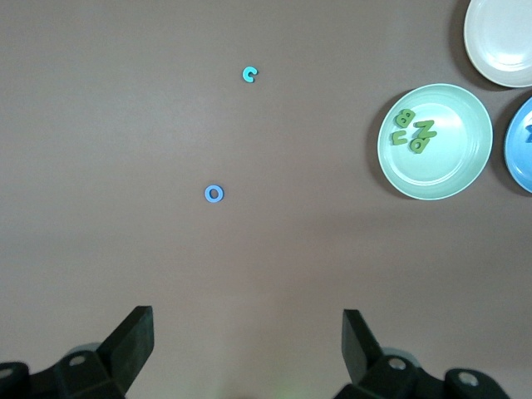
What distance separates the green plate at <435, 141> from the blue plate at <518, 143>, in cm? My estimate is 14.6 cm.
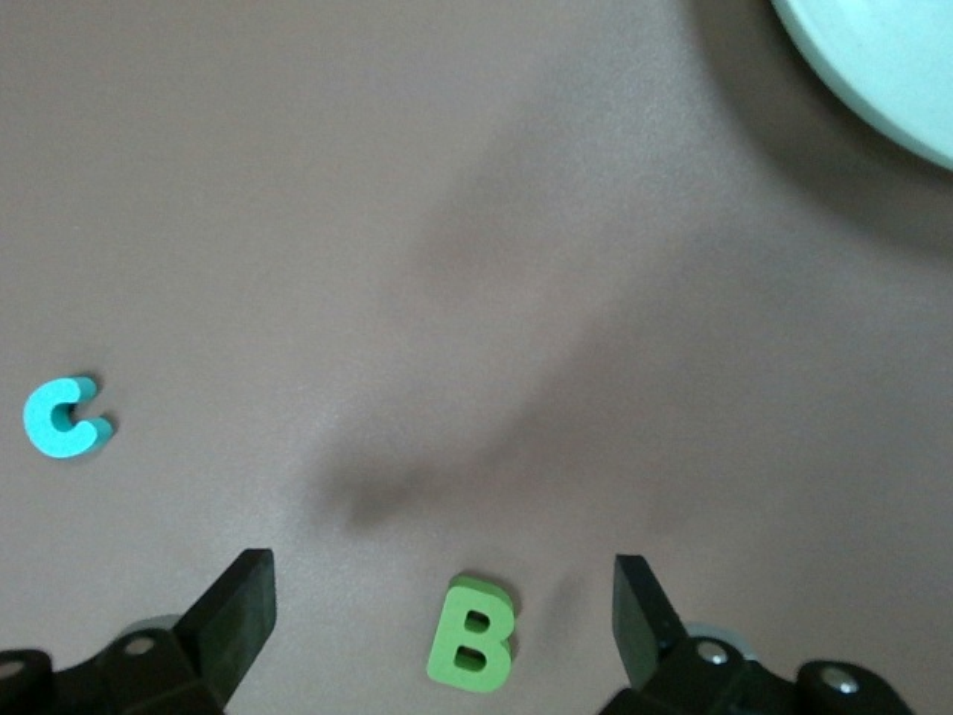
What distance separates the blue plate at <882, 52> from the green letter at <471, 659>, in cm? My estimate is 21.9 cm.
